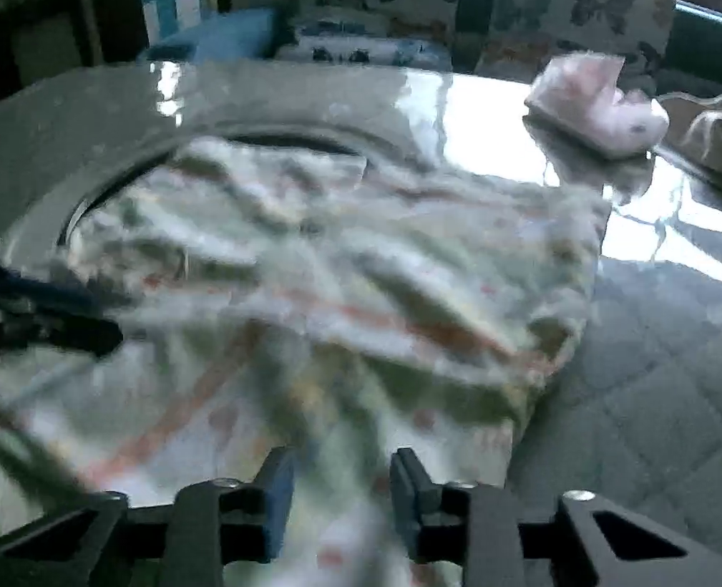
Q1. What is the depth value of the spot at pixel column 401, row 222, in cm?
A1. I'd estimate 31.8 cm.

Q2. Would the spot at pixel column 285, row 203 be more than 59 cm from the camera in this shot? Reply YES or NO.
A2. NO

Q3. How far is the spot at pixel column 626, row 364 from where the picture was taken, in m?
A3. The camera is 0.227 m from the spot at pixel column 626, row 364.

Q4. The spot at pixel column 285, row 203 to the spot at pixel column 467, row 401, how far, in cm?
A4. Roughly 20.2 cm.

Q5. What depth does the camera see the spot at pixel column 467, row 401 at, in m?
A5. About 0.196 m from the camera.

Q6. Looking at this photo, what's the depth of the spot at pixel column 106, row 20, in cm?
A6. Depth: 232.3 cm.

